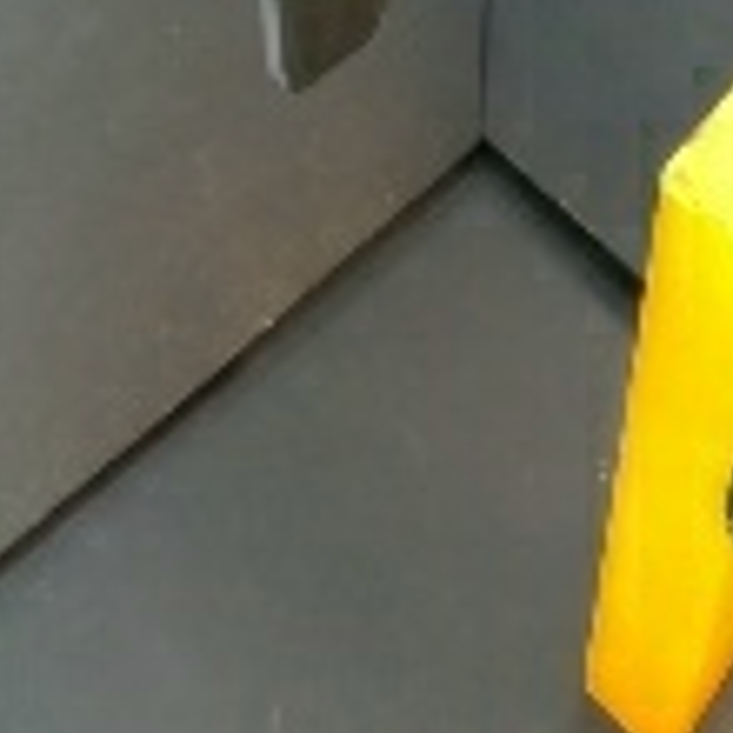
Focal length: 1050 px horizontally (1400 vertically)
In terms of distance to the camera, between pixel column 3, row 483 and pixel column 729, row 169 the larger belongs to pixel column 3, row 483.
The photo places pixel column 63, row 323 at a depth of 342 mm.
From the look of it, pixel column 716, row 169 is 190 mm from the camera.
The segment joining pixel column 396, row 403 and pixel column 3, row 483 has a length of 127 mm.
Measured from the camera, pixel column 489, row 563 is 327 mm away.
